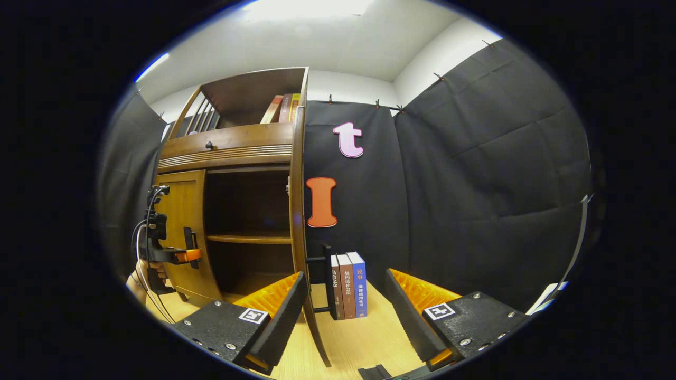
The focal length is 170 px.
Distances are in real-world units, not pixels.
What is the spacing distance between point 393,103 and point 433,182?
1832mm

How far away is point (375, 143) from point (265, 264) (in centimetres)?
108.9

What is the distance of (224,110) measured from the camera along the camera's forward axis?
77.3cm

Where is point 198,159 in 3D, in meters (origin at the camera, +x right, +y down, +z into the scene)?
(-0.457, -0.127, 0.389)

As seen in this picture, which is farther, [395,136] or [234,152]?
[395,136]

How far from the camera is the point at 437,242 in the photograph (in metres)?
0.756

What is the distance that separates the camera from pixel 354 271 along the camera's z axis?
1.574 ft

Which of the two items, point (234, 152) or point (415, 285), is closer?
point (415, 285)

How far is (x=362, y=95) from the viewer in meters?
1.945

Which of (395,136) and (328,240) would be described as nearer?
(328,240)

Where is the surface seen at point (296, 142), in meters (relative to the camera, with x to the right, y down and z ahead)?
(-0.047, -0.062, 0.169)

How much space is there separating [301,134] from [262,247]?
781 mm

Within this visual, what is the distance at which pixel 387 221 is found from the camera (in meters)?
0.992

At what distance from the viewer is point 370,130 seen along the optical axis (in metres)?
1.132

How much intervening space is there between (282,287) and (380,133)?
1.225 metres

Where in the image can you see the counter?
(359, 343)

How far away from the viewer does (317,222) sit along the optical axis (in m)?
0.952

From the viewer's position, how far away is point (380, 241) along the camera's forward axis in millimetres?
965
